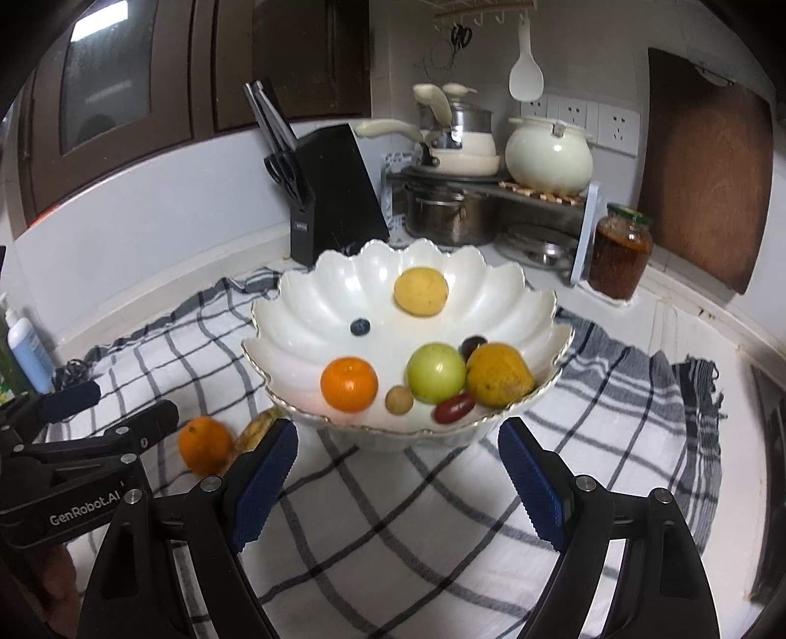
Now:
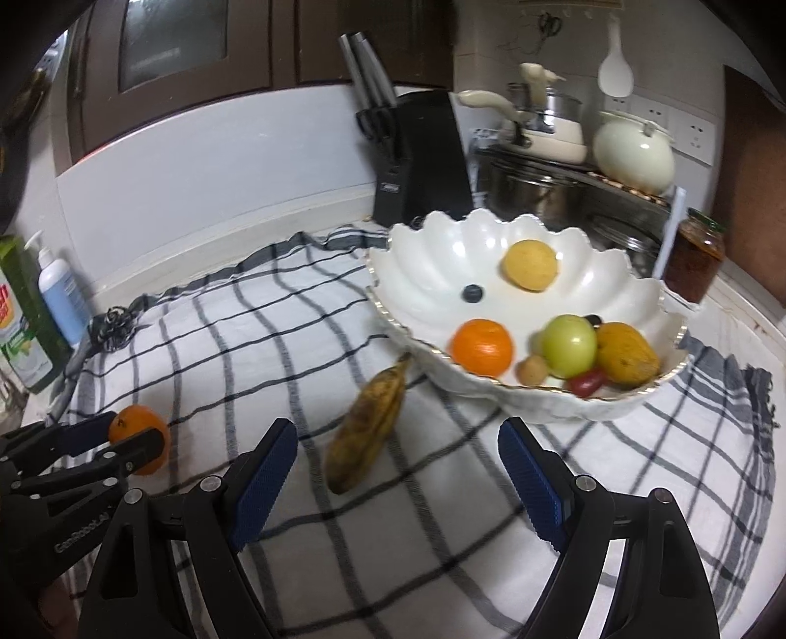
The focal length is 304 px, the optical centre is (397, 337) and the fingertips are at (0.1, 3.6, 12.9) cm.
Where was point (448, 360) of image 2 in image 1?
[298, 406]
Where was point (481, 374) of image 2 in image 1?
[344, 408]
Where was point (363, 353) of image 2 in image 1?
[259, 393]
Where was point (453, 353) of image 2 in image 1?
[321, 390]
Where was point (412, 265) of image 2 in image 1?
[302, 307]
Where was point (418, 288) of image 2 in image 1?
[308, 328]
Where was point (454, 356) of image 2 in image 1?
[322, 393]
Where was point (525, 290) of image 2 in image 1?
[417, 317]
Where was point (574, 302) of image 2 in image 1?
[467, 322]
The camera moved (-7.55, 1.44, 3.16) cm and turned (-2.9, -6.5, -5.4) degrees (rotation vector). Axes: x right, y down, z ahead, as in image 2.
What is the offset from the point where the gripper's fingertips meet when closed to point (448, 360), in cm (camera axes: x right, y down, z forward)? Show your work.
In image 1: (298, 406)
Lens distortion: too large to triangulate
Depth ≈ 14.6 cm
Right of the camera = (x − centre x) × depth ÷ focal length = (448 − 397) × 14.6 ÷ 304 = 2.4 cm
Down from the camera = (y − centre y) × depth ÷ focal length = (360 − 337) × 14.6 ÷ 304 = 1.1 cm
Offset = (right, down, depth) − fingertips = (2.4, 1.1, 14.6) − (0.1, 3.6, 12.9) = (2.3, -2.5, 1.7) cm
If I closed now, would that point be between the fingertips? no
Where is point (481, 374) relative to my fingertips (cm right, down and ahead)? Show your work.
In image 1: (344, 408)
Lens distortion: small
With the camera's turn undone = (344, 408) rotated by (2.9, 6.5, 5.4) degrees = (374, 388)
Shift in x = 374 − 481 = -107 px
Pixels from centre = 374 − 397 = -23 px
Depth = (focal length × move right − pixels from centre × move ahead) ÷ shift = (304 × (-7.55) − (-23) × 3.16) ÷ (-107) = (-2295.2 − (-72.68)) ÷ (-107) = -2222.52 ÷ (-107) = 20.8 cm
Right of the camera ≈ 5.9 cm
Down from the camera ≈ 2.6 cm
Offset = (right, down, depth) − fingertips = (5.9, 2.6, 20.8) − (0.1, 3.6, 12.9) = (5.8, -1.0, 7.9) cm
If I closed now, would that point be between the fingertips? no
